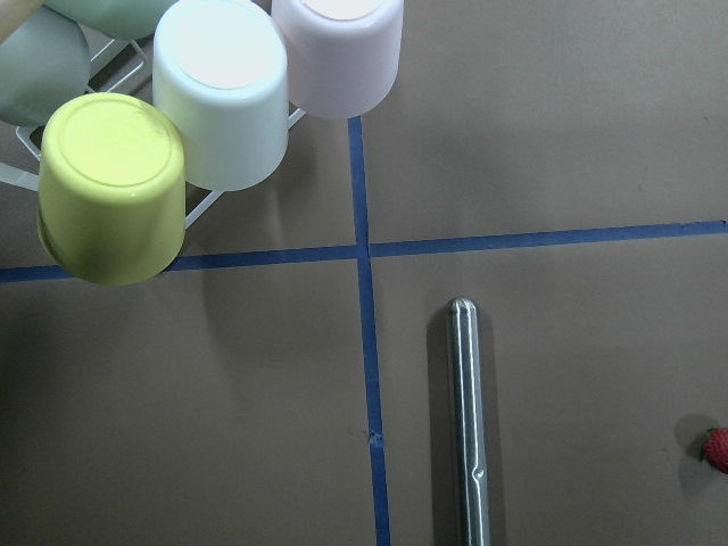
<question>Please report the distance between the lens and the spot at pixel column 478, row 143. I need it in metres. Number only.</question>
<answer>0.385</answer>
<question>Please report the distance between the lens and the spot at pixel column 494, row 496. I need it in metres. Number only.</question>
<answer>0.376</answer>
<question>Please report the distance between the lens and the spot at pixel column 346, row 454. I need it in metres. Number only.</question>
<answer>0.375</answer>
